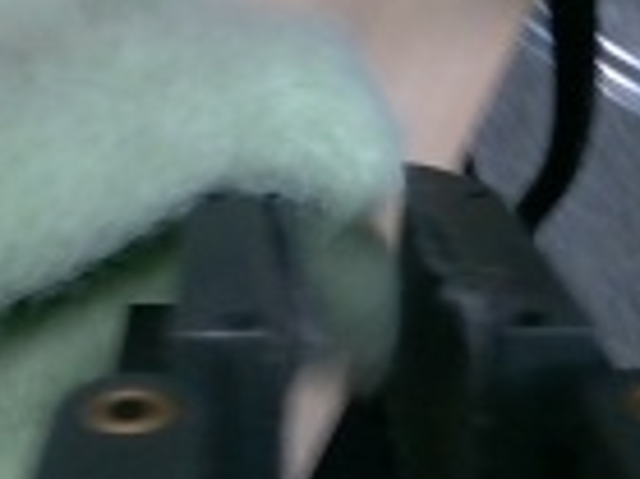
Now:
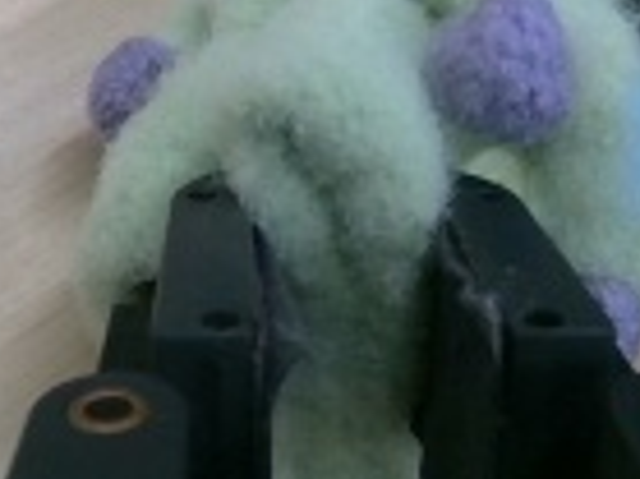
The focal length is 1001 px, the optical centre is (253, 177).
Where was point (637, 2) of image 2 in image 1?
moved
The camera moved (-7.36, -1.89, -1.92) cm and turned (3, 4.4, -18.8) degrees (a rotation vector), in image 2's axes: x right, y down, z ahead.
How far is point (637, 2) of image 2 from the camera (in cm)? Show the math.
Same point in image 1: it moved, so can't triangulate
Estimated depth ≈ 13.8 cm
